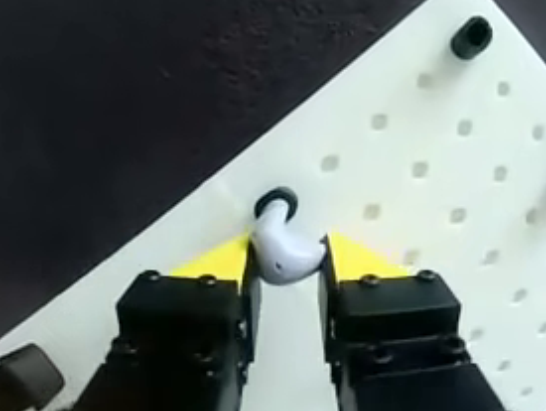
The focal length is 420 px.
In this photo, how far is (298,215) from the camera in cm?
13.2

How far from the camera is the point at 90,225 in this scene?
147mm

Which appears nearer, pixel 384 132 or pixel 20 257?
pixel 384 132

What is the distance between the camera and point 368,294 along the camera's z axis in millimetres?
86

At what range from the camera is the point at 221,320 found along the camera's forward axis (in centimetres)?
7.9

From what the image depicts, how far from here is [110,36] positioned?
0.458 ft

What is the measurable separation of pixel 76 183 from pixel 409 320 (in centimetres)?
12.3

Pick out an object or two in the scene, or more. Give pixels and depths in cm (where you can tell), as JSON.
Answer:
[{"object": "board", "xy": [487, 141], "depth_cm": 12.4}, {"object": "white earbud", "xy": [284, 253], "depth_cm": 9.8}, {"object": "black ring holder", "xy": [265, 203]}]

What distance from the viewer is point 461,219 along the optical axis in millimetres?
128

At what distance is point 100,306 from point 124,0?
114 mm

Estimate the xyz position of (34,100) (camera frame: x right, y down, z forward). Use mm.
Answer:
(-96, -36, 145)

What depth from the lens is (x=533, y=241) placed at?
0.413ft

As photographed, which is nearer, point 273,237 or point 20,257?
point 273,237

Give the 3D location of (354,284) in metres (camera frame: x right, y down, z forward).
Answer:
(0.017, 0.018, 0.090)

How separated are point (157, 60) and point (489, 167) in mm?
120

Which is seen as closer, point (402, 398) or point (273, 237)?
point (402, 398)

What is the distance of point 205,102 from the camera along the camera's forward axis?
5.42 inches

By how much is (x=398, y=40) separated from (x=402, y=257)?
71 mm
